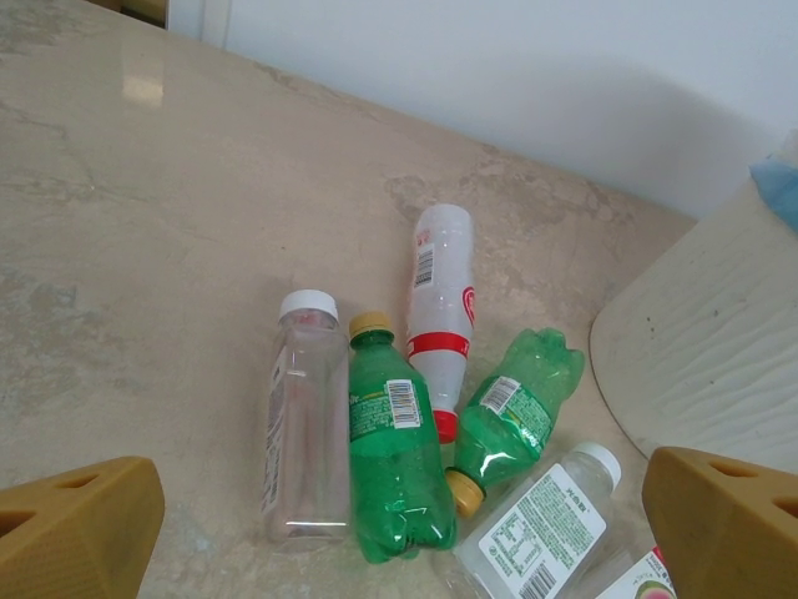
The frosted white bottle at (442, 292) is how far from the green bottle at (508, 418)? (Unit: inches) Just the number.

4.3

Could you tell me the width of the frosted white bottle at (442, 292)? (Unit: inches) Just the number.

2.0

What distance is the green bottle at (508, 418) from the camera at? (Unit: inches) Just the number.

13.2

